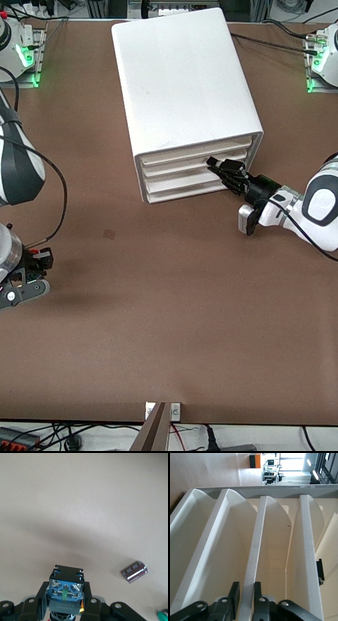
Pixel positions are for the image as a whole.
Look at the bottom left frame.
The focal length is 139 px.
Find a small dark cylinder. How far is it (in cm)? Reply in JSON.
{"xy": [134, 572], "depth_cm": 31.5}
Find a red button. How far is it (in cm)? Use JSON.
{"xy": [66, 591], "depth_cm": 13.1}
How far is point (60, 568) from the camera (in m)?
0.156
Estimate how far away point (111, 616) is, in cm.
10.4
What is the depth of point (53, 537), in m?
0.328
